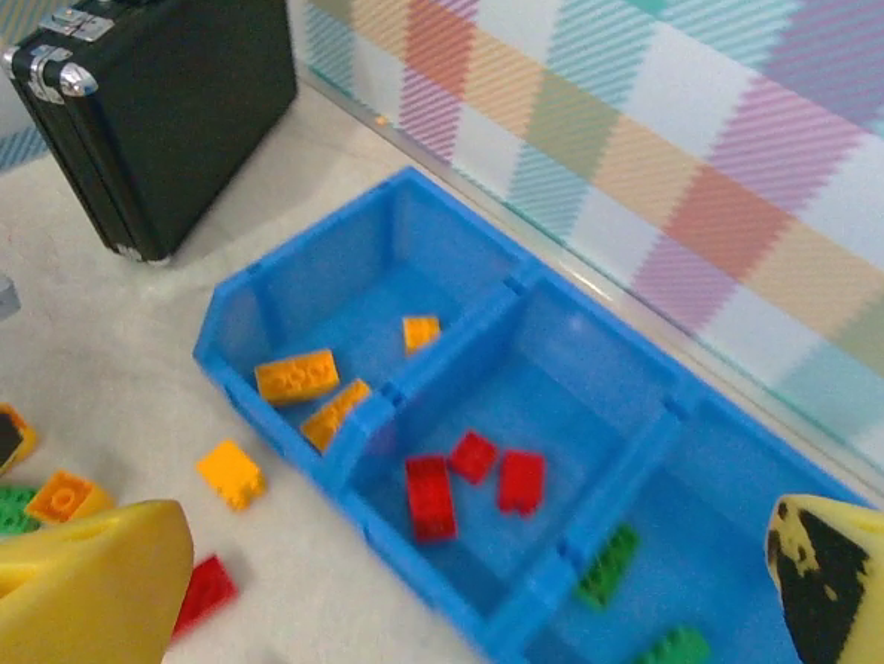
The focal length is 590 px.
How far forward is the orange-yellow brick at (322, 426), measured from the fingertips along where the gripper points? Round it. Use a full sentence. Moving straight along its axis, the tool tip reaches the level of the orange-yellow brick at (322, 426) after 31 centimetres.
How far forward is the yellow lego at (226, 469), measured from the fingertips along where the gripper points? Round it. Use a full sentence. Moving straight along its axis, the tool tip reaches the level of the yellow lego at (226, 469) after 27 centimetres.
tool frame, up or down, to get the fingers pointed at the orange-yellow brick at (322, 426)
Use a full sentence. To aim directly at the orange-yellow brick at (322, 426), the end effector must shift, in its own frame, down.
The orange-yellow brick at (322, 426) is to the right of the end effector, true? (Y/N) N
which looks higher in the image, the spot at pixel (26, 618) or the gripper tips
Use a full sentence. The gripper tips are higher in the image.
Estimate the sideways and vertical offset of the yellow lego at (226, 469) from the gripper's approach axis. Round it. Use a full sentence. To center the yellow lego at (226, 469) on the tool axis, the gripper moves 18 centimetres to the left and 23 centimetres down.
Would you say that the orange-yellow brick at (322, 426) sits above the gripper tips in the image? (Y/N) Y.
